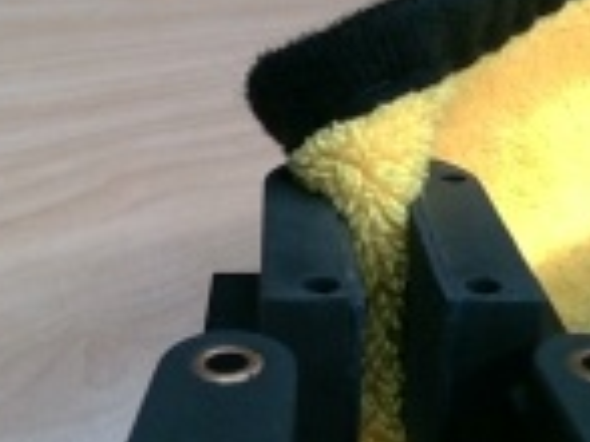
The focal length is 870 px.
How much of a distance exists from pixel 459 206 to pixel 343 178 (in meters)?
0.013

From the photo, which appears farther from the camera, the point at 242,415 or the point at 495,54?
the point at 495,54

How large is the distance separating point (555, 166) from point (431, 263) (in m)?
0.062

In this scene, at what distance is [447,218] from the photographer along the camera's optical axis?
9.1cm

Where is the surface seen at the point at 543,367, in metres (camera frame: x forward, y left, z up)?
(0.071, -0.020, -0.012)

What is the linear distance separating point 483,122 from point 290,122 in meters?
0.038

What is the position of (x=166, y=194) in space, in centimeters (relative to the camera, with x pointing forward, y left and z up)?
(28.4, 4.2, 0.9)

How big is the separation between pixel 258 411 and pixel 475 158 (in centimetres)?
7.6

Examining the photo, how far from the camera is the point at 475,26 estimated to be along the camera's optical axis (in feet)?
0.364

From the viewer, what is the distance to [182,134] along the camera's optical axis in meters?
0.308

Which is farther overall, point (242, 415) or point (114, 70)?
point (114, 70)

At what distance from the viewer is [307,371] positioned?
7.8cm

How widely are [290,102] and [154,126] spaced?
0.209 metres

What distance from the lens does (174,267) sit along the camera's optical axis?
265 mm

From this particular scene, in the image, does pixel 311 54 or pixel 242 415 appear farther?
pixel 311 54

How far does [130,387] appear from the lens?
0.230 metres

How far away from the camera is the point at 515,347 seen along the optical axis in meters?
0.077

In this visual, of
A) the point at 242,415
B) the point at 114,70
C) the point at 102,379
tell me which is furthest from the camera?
the point at 114,70

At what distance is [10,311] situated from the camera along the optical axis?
0.234 meters

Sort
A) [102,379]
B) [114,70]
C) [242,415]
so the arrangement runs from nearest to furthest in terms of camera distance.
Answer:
[242,415] → [102,379] → [114,70]

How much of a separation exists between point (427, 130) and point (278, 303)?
36 mm

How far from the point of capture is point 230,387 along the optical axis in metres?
0.068

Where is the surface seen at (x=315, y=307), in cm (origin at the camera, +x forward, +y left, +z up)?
(7.7, -0.2, -0.8)
